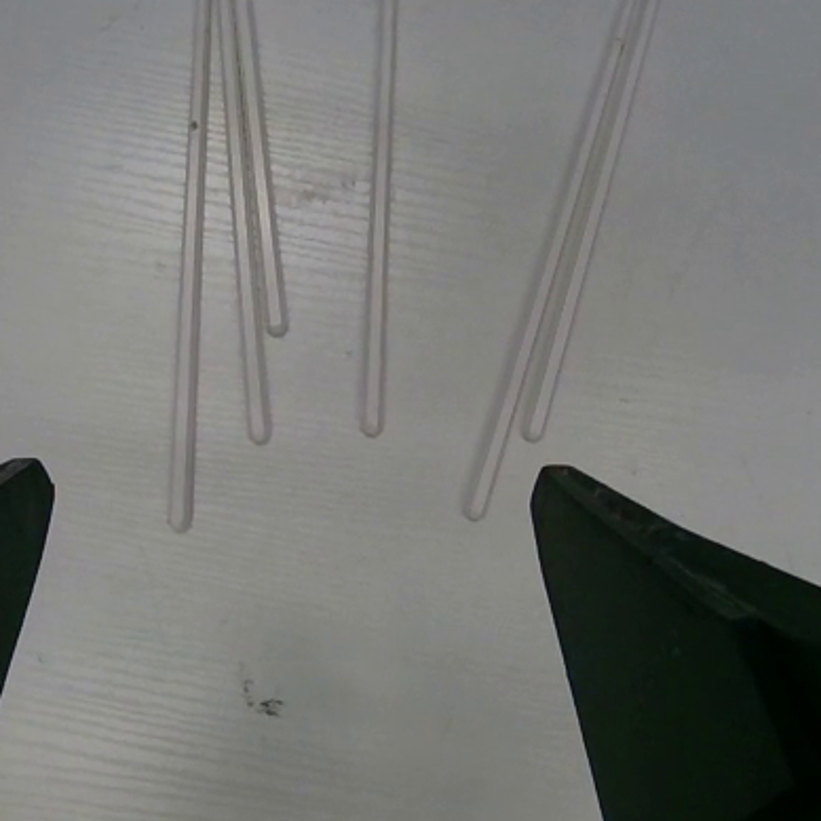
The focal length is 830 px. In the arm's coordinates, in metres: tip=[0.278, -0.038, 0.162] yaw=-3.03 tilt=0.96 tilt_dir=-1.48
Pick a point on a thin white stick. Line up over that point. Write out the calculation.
Thin white stick: at (378, 214)
Spot straight below the gripper: (293, 467)
Offset right in the picture ≈ 0.031 m
Offset up in the picture ≈ 0.092 m
Picture right, in the arm's axes = (cos(yaw), sin(yaw)) = (cos(-3.03), sin(-3.03)) = (-0.994, -0.111)
Picture up, in the arm's axes = (-sin(yaw), cos(yaw)) = (0.111, -0.994)
Move = offset right × picture right + offset up × picture up = 0.031 × (-0.994, -0.111) + 0.092 × (0.111, -0.994) = (-0.021, -0.095) m
Goal = tip + move = (0.278, -0.038) + (-0.021, -0.095) = (0.257, -0.133) m
Distance to move = √((-0.021)² + (-0.095)²) = 0.097 m
Already lined up (within 0.02 m)? 0.097 ≥ 0.02, so no
